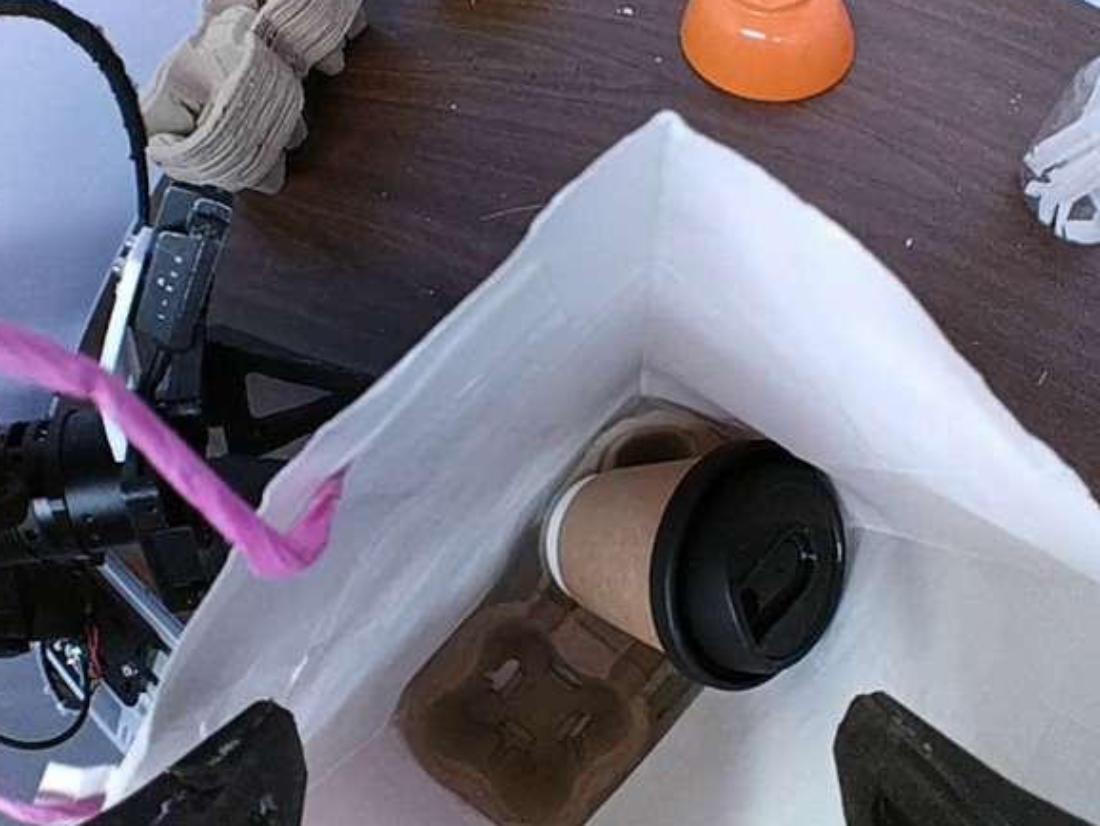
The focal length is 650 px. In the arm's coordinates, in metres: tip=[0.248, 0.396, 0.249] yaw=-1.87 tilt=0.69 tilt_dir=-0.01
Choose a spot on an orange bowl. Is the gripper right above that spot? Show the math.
Orange bowl: at (766, 35)
Spot straight below the gripper: (677, 617)
Gap right in the image ≈ 0.083 m
Gap up in the image ≈ 0.319 m
Image right, in the arm's axes = (cos(yaw), sin(yaw)) = (cos(-1.87), sin(-1.87)) = (-0.295, -0.956)
Image up, in the arm's axes = (-sin(yaw), cos(yaw)) = (0.956, -0.295)
Move = gap right · image right + gap up · image up = 0.083 · (-0.295, -0.956) + 0.319 · (0.956, -0.295) = (0.280, -0.173) m
New position = tip + move = (0.248, 0.396) + (0.280, -0.173) = (0.528, 0.223) m
Length of the move = √(0.280² + (-0.173)²) = 0.329 m
Lined up (within 0.02 m)? 0.329 ≥ 0.02, so no
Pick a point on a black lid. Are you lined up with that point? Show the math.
Black lid: at (748, 549)
Spot straight below the gripper: (677, 617)
Gap right in the image ≈ 0.032 m
Gap up in the image ≈ 0.032 m
Image right, in the arm's axes = (cos(yaw), sin(yaw)) = (cos(-1.87), sin(-1.87)) = (-0.295, -0.956)
Image up, in the arm's axes = (-sin(yaw), cos(yaw)) = (0.956, -0.295)
Move = gap right · image right + gap up · image up = 0.032 · (-0.295, -0.956) + 0.032 · (0.956, -0.295) = (0.021, -0.040) m
New position = tip + move = (0.248, 0.396) + (0.021, -0.040) = (0.269, 0.356) m
Length of the move = √(0.021² + (-0.040)²) = 0.045 m
Lined up (within 0.02 m)? 0.045 ≥ 0.02, so no
